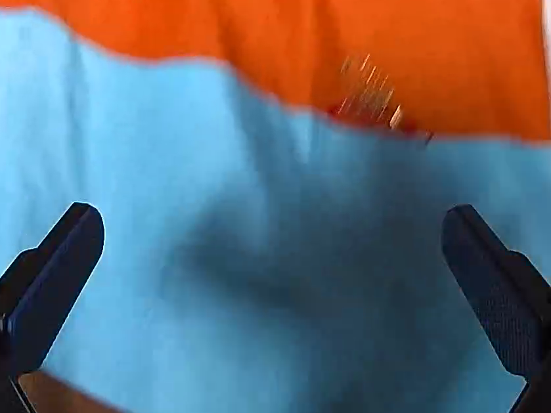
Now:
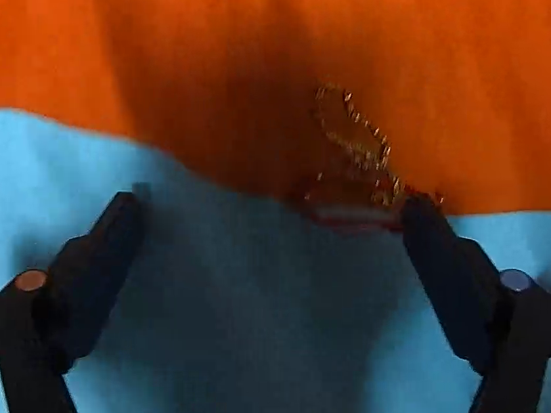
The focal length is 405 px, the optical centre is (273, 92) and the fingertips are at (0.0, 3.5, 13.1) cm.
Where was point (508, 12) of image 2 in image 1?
[488, 10]
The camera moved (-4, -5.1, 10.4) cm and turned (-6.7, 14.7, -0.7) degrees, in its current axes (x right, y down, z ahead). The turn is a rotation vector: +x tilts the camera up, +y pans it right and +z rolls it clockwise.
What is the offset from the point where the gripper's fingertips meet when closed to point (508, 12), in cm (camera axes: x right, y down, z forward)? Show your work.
Same point in image 1: (488, 10)
Lens distortion: large, but it mostly cancels out here
Without the rotation = (488, 10) rotated by (6.7, -14.7, 0.7) degrees = (374, -29)
Shift in x = 374 - 508 = -134 px
Pixels from centre = 374 - 273 = 101 px
Depth = (focal length * move right - pixels from centre * move ahead) / shift = (405 * (-4) - 101 * 10.4) / (-134) = (-1620 - 1050.4) / (-134) = -2670.4 / (-134) = 19.9 cm
Right of the camera: about 13.4 cm
Down from the camera: about -4.5 cm
From the fingertips = (right, down, depth) - fingertips = (13.4, -4.5, 19.9) - (0.0, 3.5, 13.1) = (13.4, -8.0, 6.8) cm
Between the fingers? no
